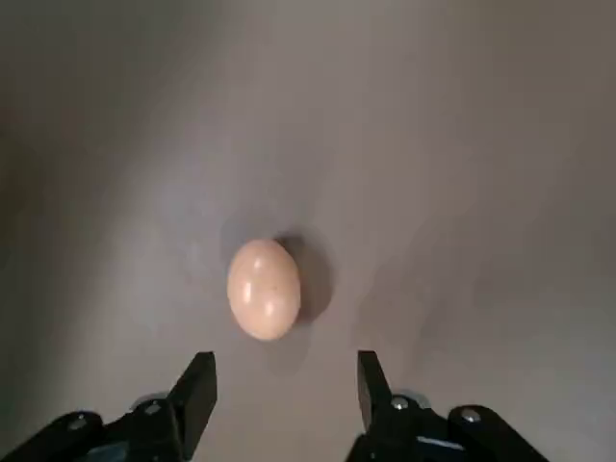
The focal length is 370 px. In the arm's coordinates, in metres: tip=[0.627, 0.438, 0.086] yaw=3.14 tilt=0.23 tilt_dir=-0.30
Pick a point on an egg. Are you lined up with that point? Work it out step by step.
Egg: at (264, 273)
Going straight down, the gripper lands at: (324, 312)
Gap right in the image ≈ -0.028 m
Gap up in the image ≈ 0.029 m
Image right, in the arm's axes = (cos(yaw), sin(yaw)) = (cos(3.14), sin(3.14)) = (-1.000, 0.002)
Image up, in the arm's axes = (-sin(yaw), cos(yaw)) = (-0.002, -1.000)
Move = gap right × image right + gap up × image up = -0.028 × (-1.000, 0.002) + 0.029 × (-0.002, -1.000) = (0.028, -0.029) m
Target = tip + move = (0.627, 0.438) + (0.028, -0.029) = (0.655, 0.409) m
Length of the move = √(0.028² + (-0.029)²) = 0.040 m
Lined up (within 0.02 m)? 0.040 ≥ 0.02, so no
